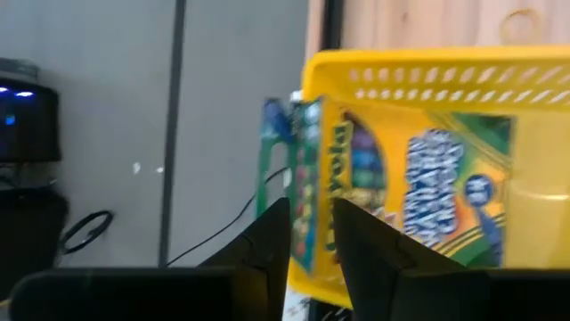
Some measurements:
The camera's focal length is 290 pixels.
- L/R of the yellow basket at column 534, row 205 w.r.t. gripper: Right.
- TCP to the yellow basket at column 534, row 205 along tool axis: 35 mm.
